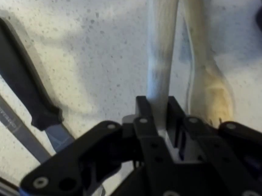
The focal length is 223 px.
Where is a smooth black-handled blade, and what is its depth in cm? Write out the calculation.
Location: (17, 70)
Edges: (11, 89), (36, 72)
Apparent size = sqrt((36 - 11)**2 + (89 - 72)**2) = 30 px
Actual size ~ 3.0 cm
Depth = focal length * actual size / apparent size = 223 * 3.0 / 30 = 22.3 cm
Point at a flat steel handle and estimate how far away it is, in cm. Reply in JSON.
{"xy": [8, 118], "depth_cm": 25.9}
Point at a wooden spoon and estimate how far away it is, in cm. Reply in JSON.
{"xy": [216, 98], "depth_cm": 27.9}
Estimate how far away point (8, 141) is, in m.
0.273
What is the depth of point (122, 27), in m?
0.238
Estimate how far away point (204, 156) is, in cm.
9.2
